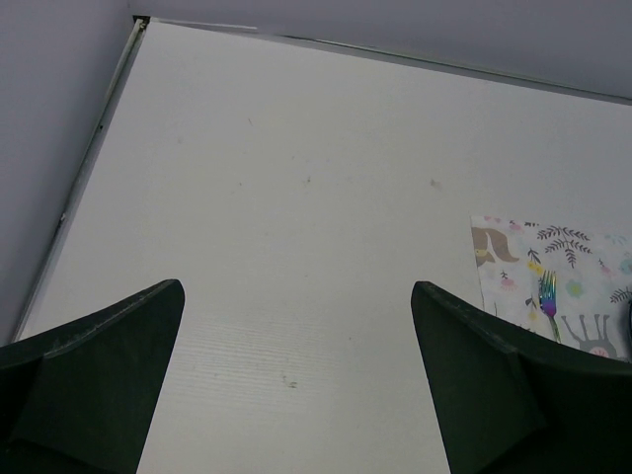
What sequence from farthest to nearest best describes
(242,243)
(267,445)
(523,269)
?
(523,269) → (242,243) → (267,445)

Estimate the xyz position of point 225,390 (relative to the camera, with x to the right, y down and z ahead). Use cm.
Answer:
(-9.3, 15.8, 41.3)

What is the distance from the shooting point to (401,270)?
0.505 meters

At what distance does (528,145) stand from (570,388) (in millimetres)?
695

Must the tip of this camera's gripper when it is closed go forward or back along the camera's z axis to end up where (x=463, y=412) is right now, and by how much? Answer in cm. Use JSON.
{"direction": "back", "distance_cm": 5.0}

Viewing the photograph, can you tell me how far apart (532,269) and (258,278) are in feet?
1.241

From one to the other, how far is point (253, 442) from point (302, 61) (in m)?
0.577

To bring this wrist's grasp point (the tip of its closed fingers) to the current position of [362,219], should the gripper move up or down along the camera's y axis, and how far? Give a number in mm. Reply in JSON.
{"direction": "up", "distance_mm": 49}

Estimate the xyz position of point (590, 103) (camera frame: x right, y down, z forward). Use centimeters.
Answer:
(52.4, -26.4, 71.8)

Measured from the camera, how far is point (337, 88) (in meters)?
0.637

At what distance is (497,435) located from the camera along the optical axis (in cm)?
8.2

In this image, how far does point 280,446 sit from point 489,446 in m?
0.359

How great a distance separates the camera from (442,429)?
0.115 metres

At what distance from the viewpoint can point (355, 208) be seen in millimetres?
537

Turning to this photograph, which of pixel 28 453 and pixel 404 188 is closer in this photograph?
pixel 28 453

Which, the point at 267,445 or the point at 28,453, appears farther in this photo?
the point at 267,445

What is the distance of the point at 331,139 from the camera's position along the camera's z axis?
586mm

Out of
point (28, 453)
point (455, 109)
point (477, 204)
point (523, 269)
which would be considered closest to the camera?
point (28, 453)

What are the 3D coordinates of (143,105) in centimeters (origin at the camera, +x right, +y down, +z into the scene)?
(-24.7, -20.3, 56.3)

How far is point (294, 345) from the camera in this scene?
444 mm

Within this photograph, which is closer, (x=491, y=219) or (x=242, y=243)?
(x=242, y=243)

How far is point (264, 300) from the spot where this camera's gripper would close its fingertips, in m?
0.320

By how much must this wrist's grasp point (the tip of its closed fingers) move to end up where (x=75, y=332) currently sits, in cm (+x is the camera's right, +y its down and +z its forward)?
(-5.1, 0.4, -5.9)

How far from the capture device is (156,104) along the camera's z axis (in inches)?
22.33

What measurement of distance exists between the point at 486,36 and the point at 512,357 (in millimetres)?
772

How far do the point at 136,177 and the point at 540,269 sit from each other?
56.7 centimetres

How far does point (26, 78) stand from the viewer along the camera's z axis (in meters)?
0.414
